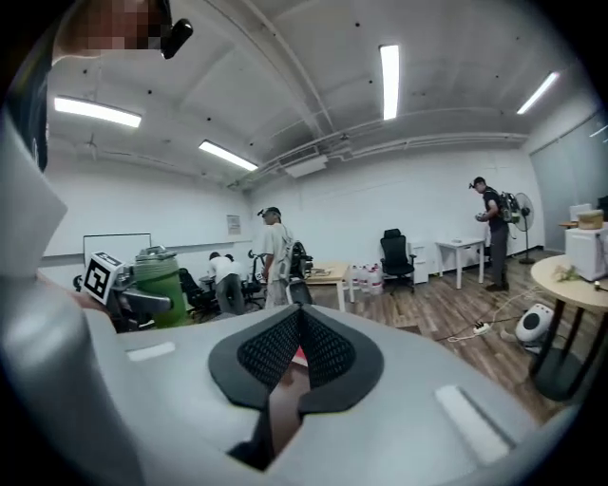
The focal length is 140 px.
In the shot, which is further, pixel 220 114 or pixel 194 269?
pixel 194 269

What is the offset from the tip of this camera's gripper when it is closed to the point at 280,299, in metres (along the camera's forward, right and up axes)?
(1.358, -0.232, -0.629)

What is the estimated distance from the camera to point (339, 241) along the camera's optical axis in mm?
3288

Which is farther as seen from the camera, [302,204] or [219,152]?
[302,204]

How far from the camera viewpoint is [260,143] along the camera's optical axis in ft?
9.097

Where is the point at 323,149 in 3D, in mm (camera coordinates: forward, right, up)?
(2827, 450, 1900)

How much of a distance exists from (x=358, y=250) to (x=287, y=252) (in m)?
2.172

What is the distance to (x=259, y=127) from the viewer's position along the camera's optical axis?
7.612 feet

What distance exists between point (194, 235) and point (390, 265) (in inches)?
166.23

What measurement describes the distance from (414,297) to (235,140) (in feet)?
14.552

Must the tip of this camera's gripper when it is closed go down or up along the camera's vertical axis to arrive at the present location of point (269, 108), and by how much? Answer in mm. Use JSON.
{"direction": "up", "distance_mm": 2254}

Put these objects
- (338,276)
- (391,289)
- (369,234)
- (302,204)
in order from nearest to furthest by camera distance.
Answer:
1. (338,276)
2. (391,289)
3. (369,234)
4. (302,204)

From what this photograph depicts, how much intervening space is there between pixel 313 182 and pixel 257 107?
210.0cm

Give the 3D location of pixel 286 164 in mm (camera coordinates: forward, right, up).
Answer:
(2902, -355, 1559)

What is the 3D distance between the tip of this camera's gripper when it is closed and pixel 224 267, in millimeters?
2311

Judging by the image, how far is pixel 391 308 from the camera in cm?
182.7

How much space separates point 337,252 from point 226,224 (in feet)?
9.794

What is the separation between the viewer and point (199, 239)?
2.882 meters

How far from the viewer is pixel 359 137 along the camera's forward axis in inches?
109.59

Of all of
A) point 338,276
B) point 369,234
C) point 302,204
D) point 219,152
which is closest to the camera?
point 338,276

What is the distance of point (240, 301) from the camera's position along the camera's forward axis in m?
2.212

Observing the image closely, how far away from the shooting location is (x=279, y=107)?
197.1cm

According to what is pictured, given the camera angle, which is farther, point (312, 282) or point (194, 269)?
point (194, 269)

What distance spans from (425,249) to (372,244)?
1081mm

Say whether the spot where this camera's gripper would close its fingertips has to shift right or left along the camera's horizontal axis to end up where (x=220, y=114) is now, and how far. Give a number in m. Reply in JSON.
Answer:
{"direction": "left", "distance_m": 1.358}

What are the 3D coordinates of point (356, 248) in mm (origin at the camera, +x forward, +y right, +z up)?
(3127, 1223, -265)

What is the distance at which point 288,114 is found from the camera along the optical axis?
2.152 meters
